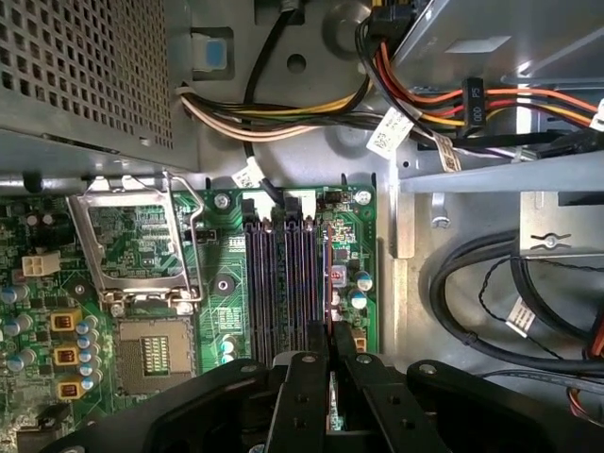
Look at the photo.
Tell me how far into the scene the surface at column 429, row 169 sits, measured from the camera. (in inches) 8
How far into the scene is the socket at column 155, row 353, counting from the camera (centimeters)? 20
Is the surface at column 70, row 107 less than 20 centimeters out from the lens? Yes
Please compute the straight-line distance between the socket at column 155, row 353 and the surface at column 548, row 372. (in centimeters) 21
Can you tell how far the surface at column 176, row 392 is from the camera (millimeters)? 96
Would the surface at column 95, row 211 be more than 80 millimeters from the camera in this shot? Yes
